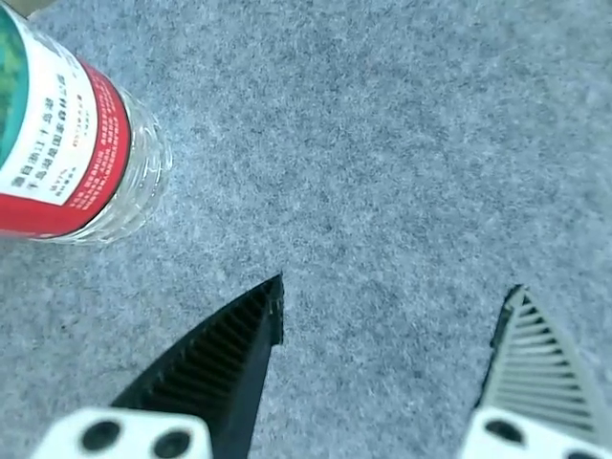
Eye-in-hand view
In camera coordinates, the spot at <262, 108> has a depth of 17.1 cm.
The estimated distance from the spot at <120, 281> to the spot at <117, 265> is 0.7 cm.
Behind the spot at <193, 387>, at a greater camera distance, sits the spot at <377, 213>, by 7.3 cm.
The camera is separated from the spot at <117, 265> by 17.3 cm.
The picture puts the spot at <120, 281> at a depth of 17.2 cm.
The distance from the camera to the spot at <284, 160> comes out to 16.7 cm.
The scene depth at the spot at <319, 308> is 16.0 cm.
